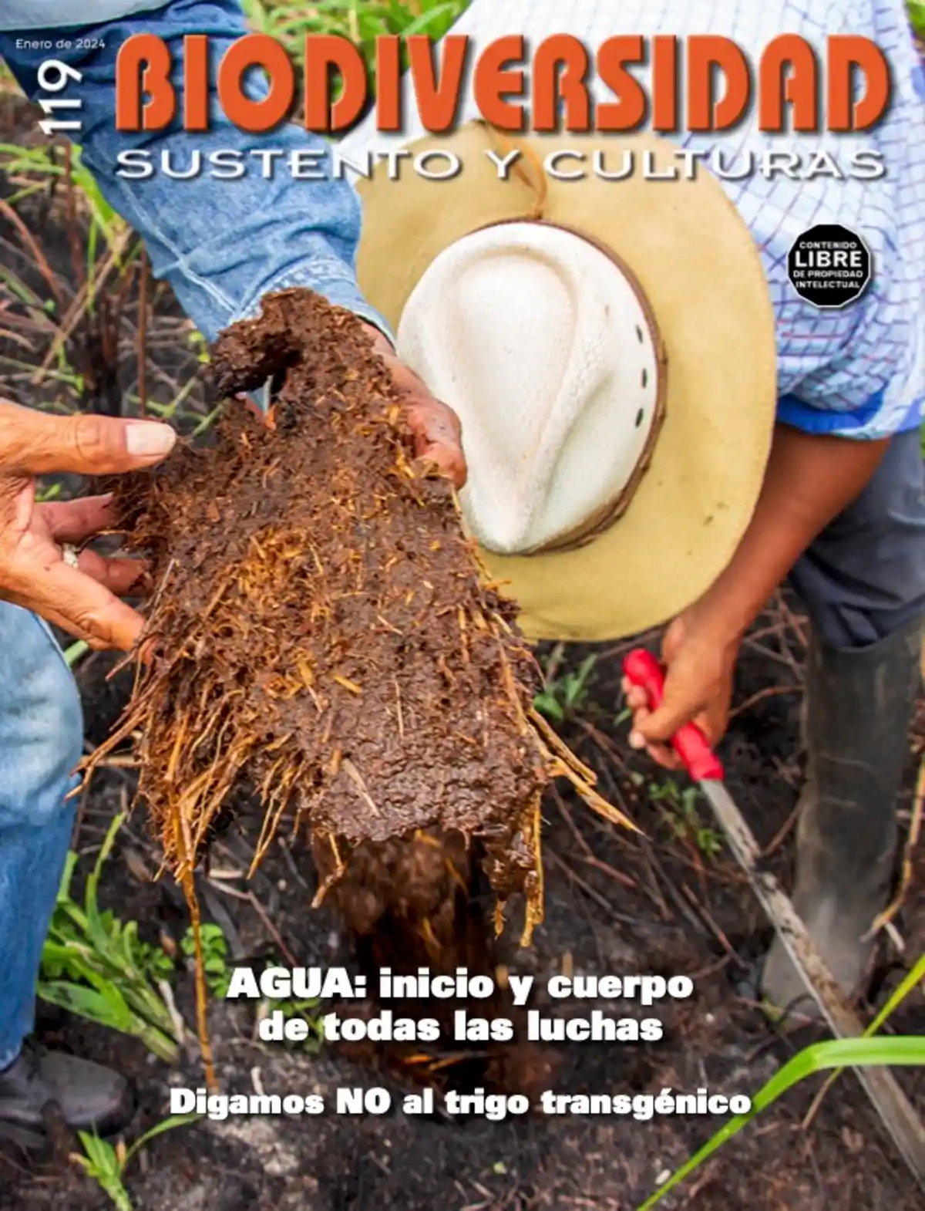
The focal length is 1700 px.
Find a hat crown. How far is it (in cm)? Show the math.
Pixel: (536, 376)
Opposite edges: (509, 223), (564, 533)
Span in pixels = √((564 − 509)² + (533 − 223)²) = 315 px
True span ≈ 19.1 cm
Distance = focal length × true span ÷ span in pixels = 1700 × 19.1 ÷ 315 = 103.1 cm
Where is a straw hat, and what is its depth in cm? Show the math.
Pixel: (583, 369)
Opposite edges: (477, 123), (674, 613)
Span in pixels = √((674 − 477)² + (613 − 123)²) = 528 px
True span ≈ 32.9 cm
Distance = focal length × true span ÷ span in pixels = 1700 × 32.9 ÷ 528 = 105.9 cm
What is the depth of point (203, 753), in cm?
83.5
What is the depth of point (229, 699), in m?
0.813
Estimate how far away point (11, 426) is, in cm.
85.5
